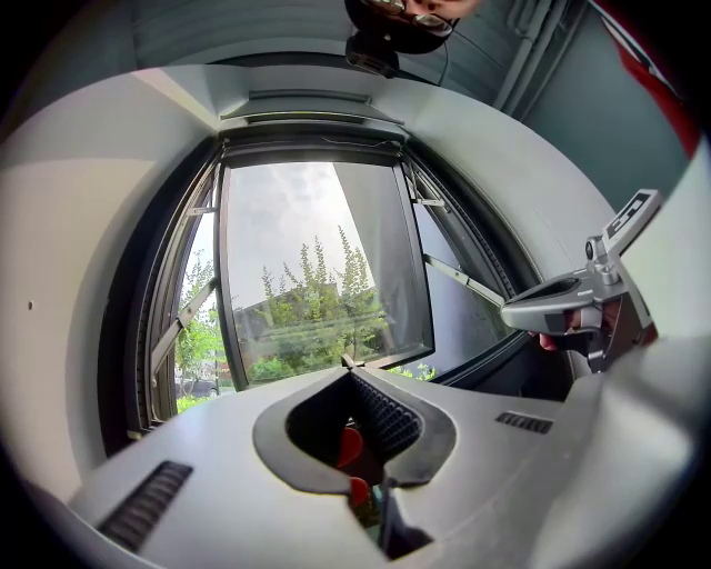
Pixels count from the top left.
Query: I want to know how far pixel (207, 203) is from the camera. I need it in metres.
Result: 0.362m.
Query: I want to know how far pixel (473, 165) is from the camera. I need it in metres.
Result: 0.365m.
Query: I want to know how far pixel (348, 210) is from the camera. I need it in metres.
Result: 0.562m.
Query: I want to know how far pixel (214, 299) is from the camera. I need it in metres.
Result: 0.395m.
Query: I want to know how far pixel (396, 309) is from the camera. I need it in metres.
Result: 0.598m.
Query: I want to know how far pixel (490, 169) is from the camera. I need it in metres.
Result: 0.322m.
Query: Could you estimate how far pixel (344, 148) is from the camera? I need it in metres.
Result: 0.515m.
